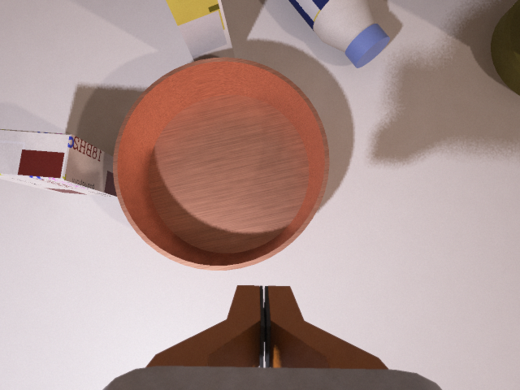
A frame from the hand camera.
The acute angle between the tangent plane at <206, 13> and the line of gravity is 0°.
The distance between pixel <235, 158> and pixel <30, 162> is 5 inches.
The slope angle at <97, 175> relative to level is 90°.
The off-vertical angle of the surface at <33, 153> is 90°.
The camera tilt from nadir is 9°.
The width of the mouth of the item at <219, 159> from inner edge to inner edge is 5 inches.
